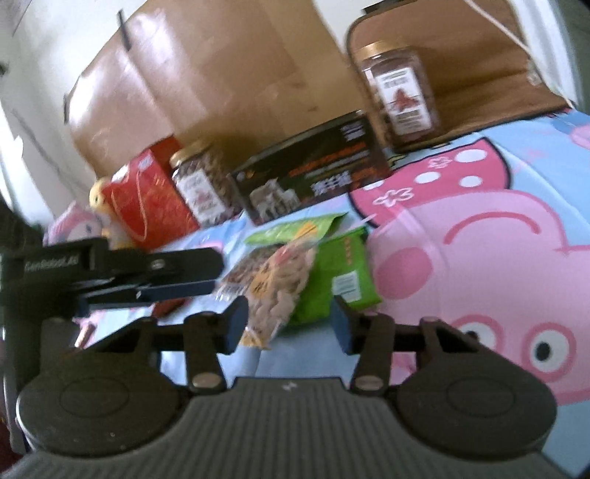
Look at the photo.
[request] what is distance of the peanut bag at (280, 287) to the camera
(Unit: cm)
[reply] About 16.7 centimetres
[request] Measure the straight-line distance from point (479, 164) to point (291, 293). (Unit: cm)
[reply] About 22.7 centimetres
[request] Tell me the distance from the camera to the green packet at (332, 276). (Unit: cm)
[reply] About 17.5 centimetres
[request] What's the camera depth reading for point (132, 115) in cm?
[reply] About 53.0 centimetres
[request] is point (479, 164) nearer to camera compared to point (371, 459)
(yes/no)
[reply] No
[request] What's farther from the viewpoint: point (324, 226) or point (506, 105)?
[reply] Point (506, 105)
